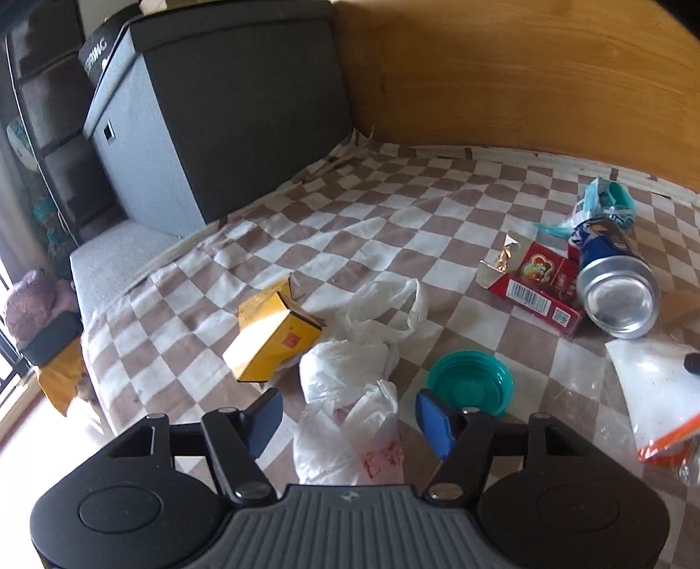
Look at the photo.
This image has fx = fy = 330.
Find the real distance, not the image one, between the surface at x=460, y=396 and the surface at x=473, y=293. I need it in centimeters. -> roughly 9.9 cm
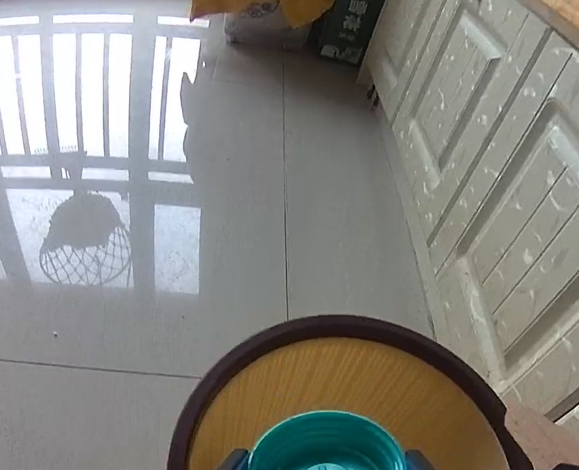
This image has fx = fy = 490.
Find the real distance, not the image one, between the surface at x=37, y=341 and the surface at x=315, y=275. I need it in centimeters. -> roughly 41.3 cm
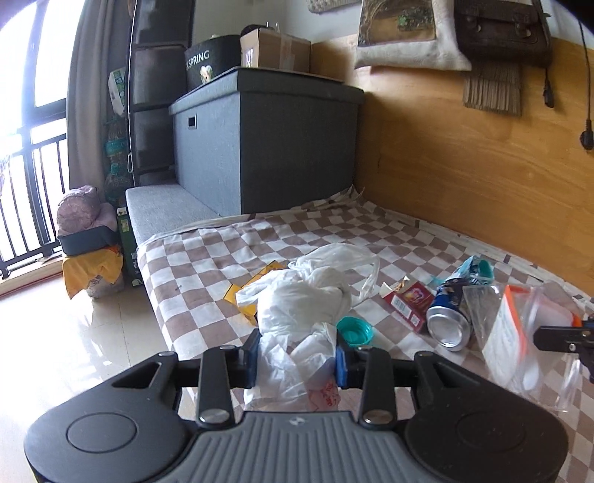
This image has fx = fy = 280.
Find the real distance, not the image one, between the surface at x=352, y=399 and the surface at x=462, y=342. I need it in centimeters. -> roughly 15.2 cm
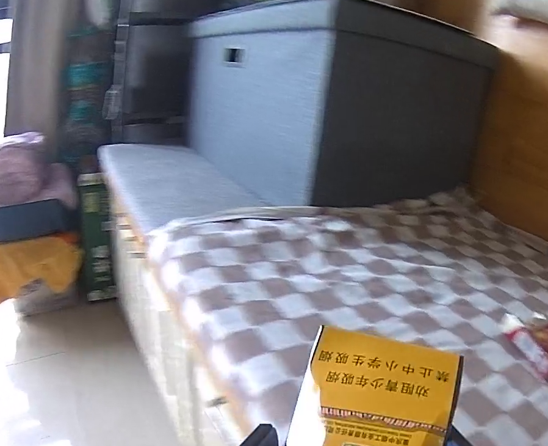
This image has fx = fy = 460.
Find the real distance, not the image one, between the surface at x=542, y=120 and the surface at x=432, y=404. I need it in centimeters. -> roughly 74.5 cm
